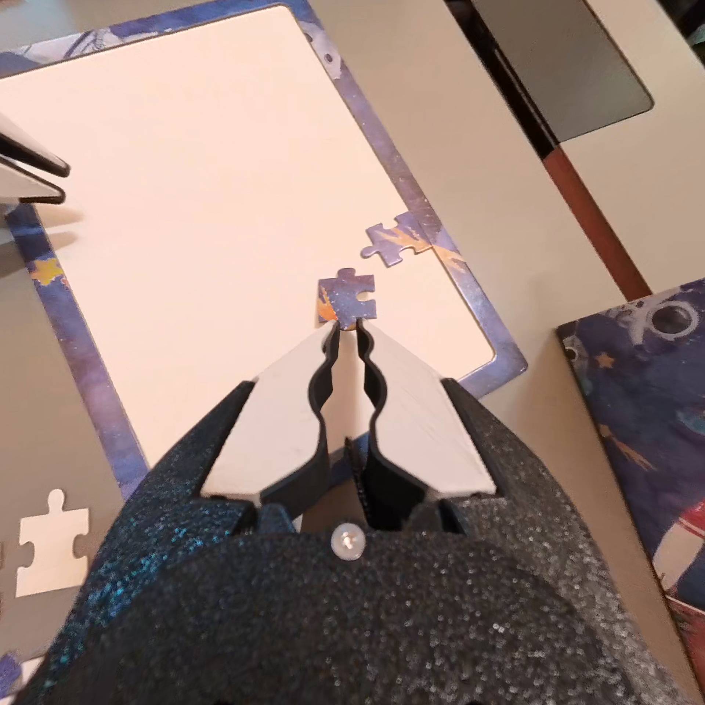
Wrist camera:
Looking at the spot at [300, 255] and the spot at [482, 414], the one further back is the spot at [300, 255].
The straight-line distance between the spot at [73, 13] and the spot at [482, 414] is 0.32 m.
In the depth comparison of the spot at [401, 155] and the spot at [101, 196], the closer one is the spot at [101, 196].
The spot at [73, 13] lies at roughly 0.18 m from the camera.
